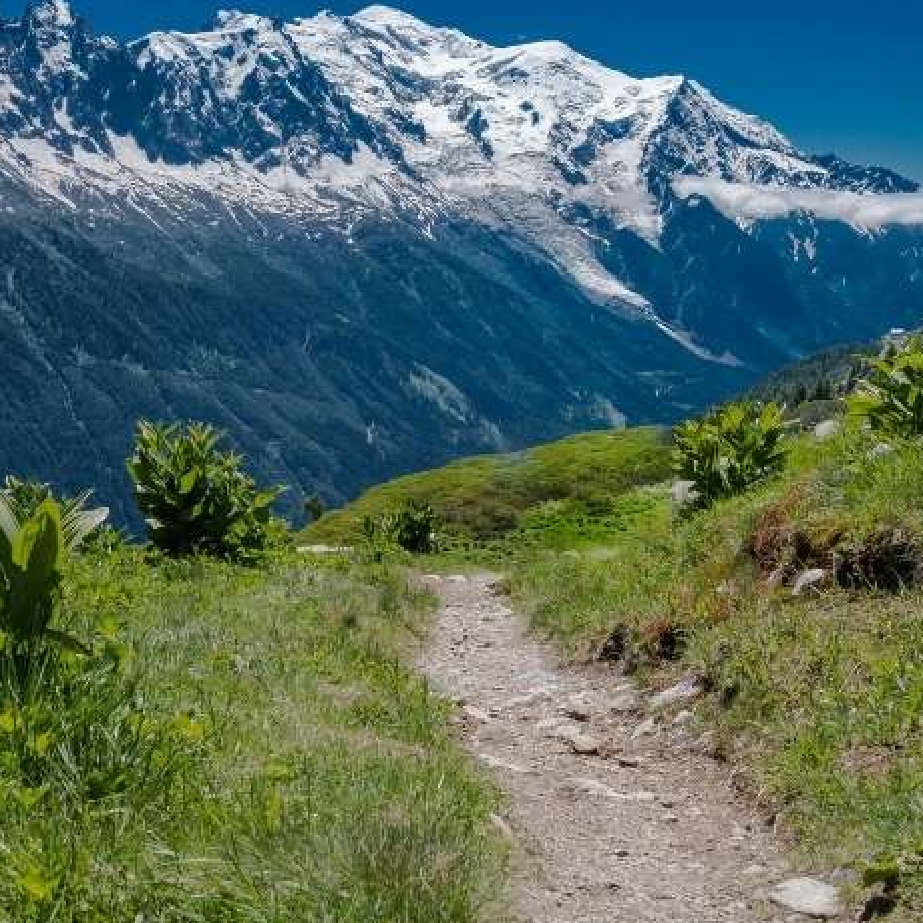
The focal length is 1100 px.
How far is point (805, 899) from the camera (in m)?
6.234
